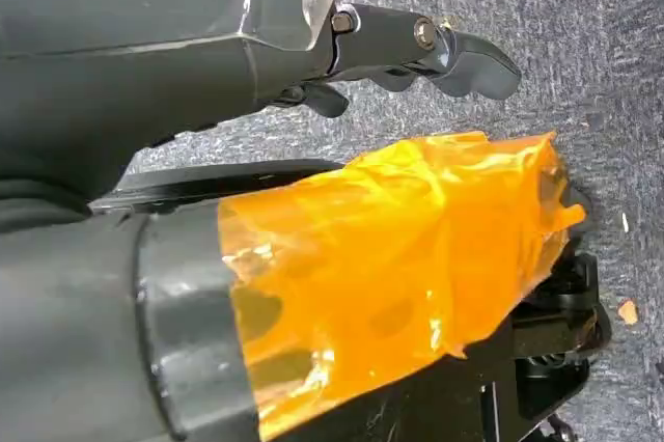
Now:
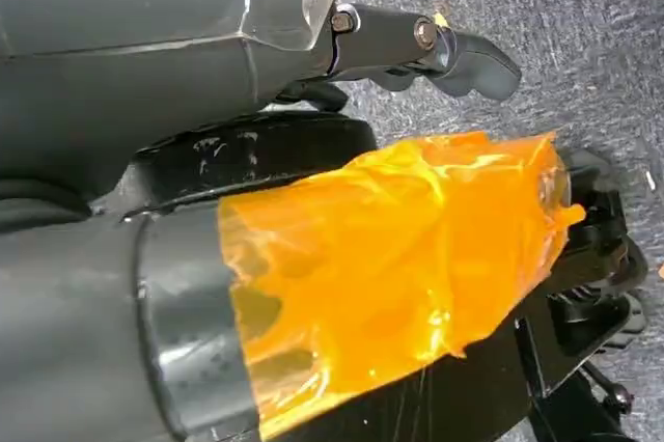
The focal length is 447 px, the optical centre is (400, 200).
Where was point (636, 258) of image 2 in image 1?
[602, 322]
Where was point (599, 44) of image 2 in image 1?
[598, 82]
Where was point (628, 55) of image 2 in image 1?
[624, 98]
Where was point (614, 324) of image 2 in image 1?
[573, 388]
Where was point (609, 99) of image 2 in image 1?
[599, 138]
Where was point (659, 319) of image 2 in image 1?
[611, 354]
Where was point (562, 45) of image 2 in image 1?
[563, 77]
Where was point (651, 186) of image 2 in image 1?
[624, 228]
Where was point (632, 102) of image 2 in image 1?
[620, 144]
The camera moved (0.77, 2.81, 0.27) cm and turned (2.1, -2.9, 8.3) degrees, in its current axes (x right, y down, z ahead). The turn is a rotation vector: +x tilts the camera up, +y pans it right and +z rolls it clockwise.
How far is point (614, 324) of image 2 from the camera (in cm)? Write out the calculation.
In image 1: (573, 388)
Lens distortion: small
With the camera's turn undone = (573, 388) rotated by (-2.1, 2.9, -8.3) degrees = (630, 382)
Parallax in y = 382 − 324 = 58 px
Pixels from centre = 382 − 200 = 182 px
Depth = (focal length × move down − pixels from centre × move ahead) ÷ parallax = (447 × 2.81 − 182 × 0.27) ÷ 58 = (1256.07 − 49.14) ÷ 58 = 1206.93 ÷ 58 = 20.8 cm
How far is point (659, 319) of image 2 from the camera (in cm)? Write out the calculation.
In image 1: (611, 354)
Lens distortion: small
With the camera's turn undone = (611, 354) rotated by (-2.1, 2.9, -8.3) degrees = (664, 342)
Parallax in y = 342 − 319 = 23 px
Pixels from centre = 342 − 200 = 142 px
Depth = (focal length × move down − pixels from centre × move ahead) ÷ parallax = (447 × 2.81 − 142 × 0.27) ÷ 23 = (1256.07 − 38.34) ÷ 23 = 1217.73 ÷ 23 = 52.9 cm
